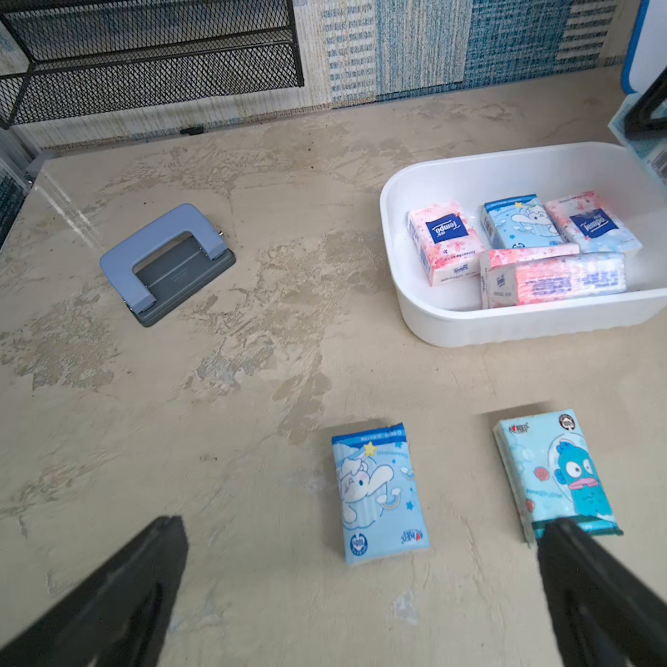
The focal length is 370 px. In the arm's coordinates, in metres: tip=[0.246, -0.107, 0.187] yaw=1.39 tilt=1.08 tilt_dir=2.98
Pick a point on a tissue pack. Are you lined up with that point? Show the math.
Tissue pack: pixel (551, 468)
Going straight down, the gripper lands at: (376, 573)
Offset right in the picture ≈ 0.112 m
Offset up in the picture ≈ 0.050 m
Picture right, in the arm's axes = (cos(yaw), sin(yaw)) = (cos(1.39), sin(1.39)) = (0.180, 0.984)
Picture up, in the arm's axes = (-sin(yaw), cos(yaw)) = (-0.984, 0.180)
Move = offset right × picture right + offset up × picture up = 0.112 × (0.180, 0.984) + 0.050 × (-0.984, 0.180) = (-0.029, 0.119) m
Goal = tip + move = (0.246, -0.107) + (-0.029, 0.119) = (0.217, 0.012) m
Length of the move = √((-0.029)² + 0.119²) = 0.122 m
Lined up (within 0.02 m)? 0.122 ≥ 0.02, so no
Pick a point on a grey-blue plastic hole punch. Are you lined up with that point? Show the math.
Grey-blue plastic hole punch: pixel (154, 288)
Going straight down, the gripper lands at: (376, 573)
Offset right in the picture ≈ -0.201 m
Offset up in the picture ≈ 0.212 m
Picture right, in the arm's axes = (cos(yaw), sin(yaw)) = (cos(1.39), sin(1.39)) = (0.180, 0.984)
Picture up, in the arm's axes = (-sin(yaw), cos(yaw)) = (-0.984, 0.180)
Move = offset right × picture right + offset up × picture up = -0.201 × (0.180, 0.984) + 0.212 × (-0.984, 0.180) = (-0.245, -0.160) m
Goal = tip + move = (0.246, -0.107) + (-0.245, -0.160) = (0.001, -0.267) m
Length of the move = √((-0.245)² + (-0.160)²) = 0.293 m
Lined up (within 0.02 m)? 0.293 ≥ 0.02, so no
